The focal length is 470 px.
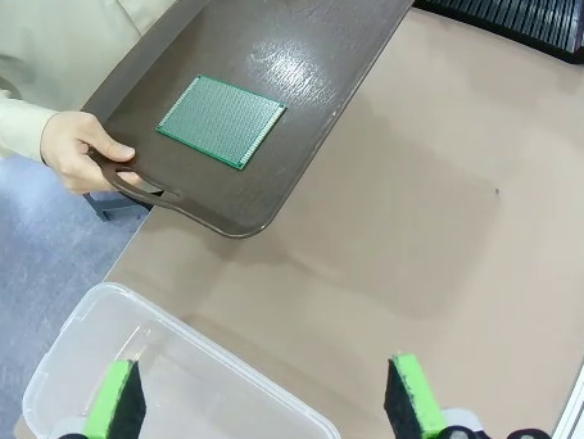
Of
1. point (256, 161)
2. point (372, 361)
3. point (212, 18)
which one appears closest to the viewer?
point (256, 161)

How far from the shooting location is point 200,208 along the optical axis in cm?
42.6

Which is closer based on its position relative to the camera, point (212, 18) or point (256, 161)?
point (256, 161)

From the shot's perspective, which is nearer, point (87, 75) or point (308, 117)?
point (308, 117)

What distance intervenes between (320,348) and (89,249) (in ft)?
4.45

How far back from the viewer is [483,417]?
1.492 ft

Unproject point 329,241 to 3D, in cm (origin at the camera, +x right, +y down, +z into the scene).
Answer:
(4.6, 2.8, 57.0)

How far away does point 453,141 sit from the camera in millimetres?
600

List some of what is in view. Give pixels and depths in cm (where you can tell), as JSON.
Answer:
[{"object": "tray", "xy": [279, 39], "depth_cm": 50.2}, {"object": "clear box", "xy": [176, 426]}]

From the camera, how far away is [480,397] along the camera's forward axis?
46.6 centimetres

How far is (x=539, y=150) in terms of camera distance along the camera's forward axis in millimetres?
574

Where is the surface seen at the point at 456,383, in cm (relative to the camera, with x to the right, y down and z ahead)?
(18.6, 18.2, 47.8)

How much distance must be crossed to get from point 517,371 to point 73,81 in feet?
2.18

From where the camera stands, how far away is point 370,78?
66.5 centimetres

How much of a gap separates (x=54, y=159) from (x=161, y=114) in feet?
0.42

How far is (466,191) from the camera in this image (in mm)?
569

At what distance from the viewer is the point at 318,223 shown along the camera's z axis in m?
0.58

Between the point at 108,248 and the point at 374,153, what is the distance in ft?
4.22
